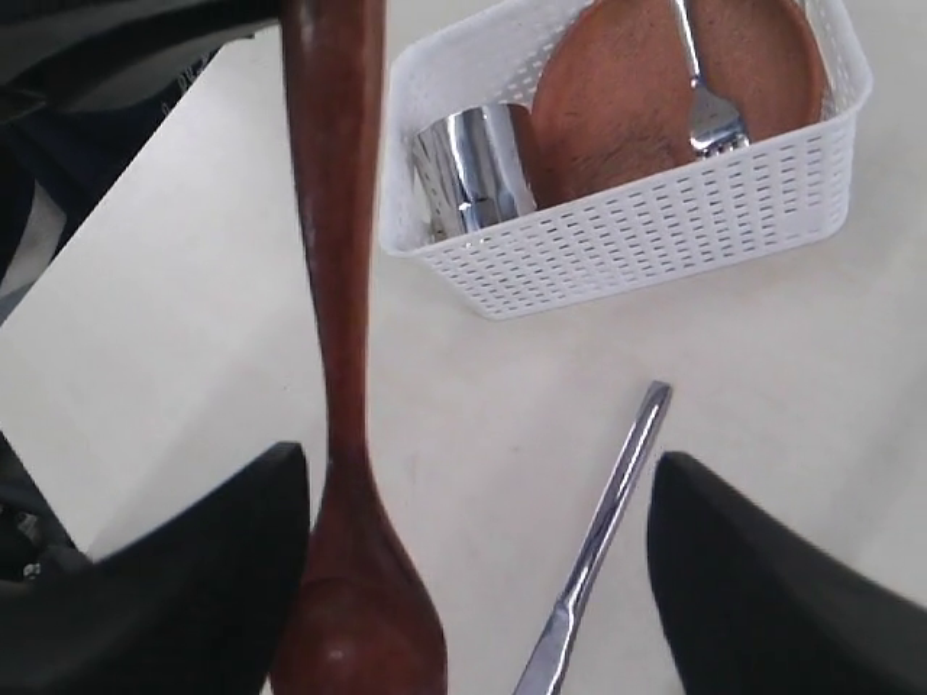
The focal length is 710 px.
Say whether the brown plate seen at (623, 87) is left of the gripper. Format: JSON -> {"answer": false}
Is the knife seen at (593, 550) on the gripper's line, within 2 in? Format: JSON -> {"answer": false}
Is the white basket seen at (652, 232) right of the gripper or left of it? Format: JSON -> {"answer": "right"}
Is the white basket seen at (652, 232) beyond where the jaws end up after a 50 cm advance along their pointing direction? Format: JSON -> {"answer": false}
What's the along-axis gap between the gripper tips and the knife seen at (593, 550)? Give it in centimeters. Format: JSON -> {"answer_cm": 16}
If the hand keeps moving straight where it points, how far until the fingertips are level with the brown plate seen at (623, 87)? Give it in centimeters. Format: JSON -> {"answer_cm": 30}
